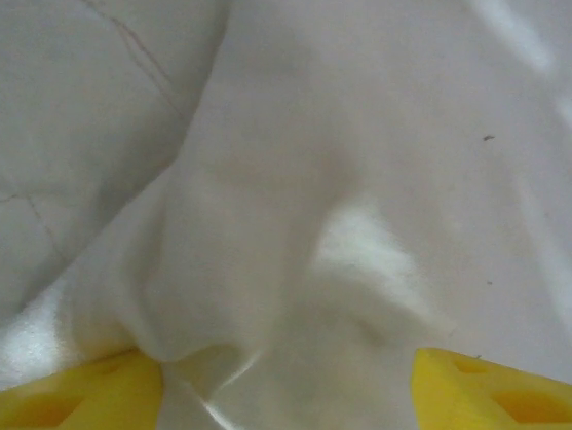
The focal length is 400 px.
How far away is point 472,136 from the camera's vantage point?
11.6cm

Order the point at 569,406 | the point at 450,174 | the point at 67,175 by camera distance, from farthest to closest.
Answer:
the point at 450,174 > the point at 67,175 > the point at 569,406

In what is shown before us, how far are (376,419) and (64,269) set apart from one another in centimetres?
9.3

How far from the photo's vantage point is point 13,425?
0.064 metres

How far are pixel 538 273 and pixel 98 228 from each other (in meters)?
0.131

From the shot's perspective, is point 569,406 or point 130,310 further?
point 130,310

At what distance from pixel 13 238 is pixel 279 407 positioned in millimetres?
75

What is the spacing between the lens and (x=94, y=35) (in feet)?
0.275

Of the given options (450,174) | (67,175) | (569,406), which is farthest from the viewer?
(450,174)

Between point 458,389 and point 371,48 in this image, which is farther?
point 371,48

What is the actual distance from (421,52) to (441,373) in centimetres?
8.0

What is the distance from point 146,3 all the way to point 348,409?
11.3 cm

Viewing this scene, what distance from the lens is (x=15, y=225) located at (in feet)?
0.274

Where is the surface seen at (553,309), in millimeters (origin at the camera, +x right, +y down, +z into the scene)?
(89, 31, 134)

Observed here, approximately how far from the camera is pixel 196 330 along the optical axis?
0.299 feet

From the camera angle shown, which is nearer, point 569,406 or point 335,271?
point 569,406

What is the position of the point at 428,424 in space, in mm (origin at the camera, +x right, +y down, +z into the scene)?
(30, 44, 84)

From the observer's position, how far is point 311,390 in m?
0.107

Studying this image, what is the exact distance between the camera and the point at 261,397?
0.335ft

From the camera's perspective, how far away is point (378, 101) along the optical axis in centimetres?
10.4

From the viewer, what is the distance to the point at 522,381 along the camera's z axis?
72 millimetres

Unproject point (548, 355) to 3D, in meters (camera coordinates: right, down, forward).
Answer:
(0.089, 0.048, 0.136)
